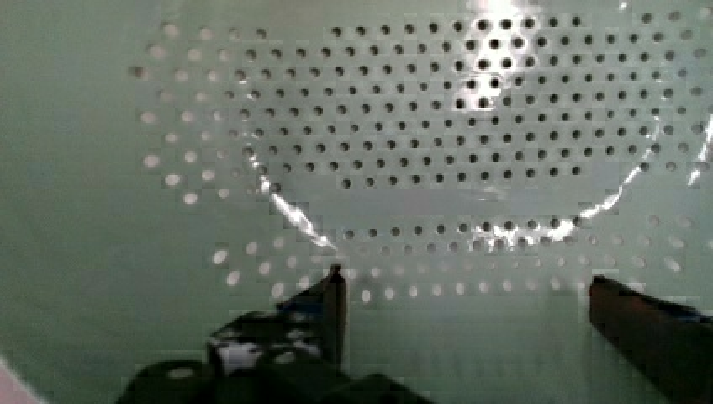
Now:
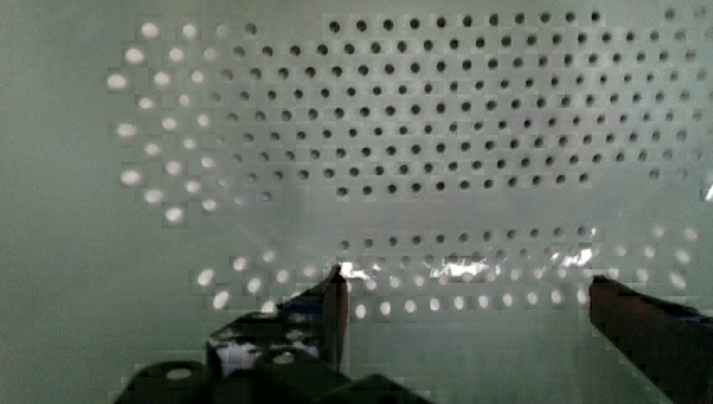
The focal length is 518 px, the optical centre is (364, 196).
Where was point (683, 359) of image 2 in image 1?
on the gripper
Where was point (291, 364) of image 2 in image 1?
on the gripper
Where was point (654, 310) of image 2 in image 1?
on the gripper
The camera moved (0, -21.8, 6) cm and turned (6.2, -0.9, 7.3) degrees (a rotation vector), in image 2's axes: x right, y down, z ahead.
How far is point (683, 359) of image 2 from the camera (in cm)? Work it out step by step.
Match in image 1: it moves with the camera, so can't triangulate
Depth ≈ 12.2 cm
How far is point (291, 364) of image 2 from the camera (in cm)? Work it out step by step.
Match in image 1: it moves with the camera, so can't triangulate
Depth ≈ 10.0 cm
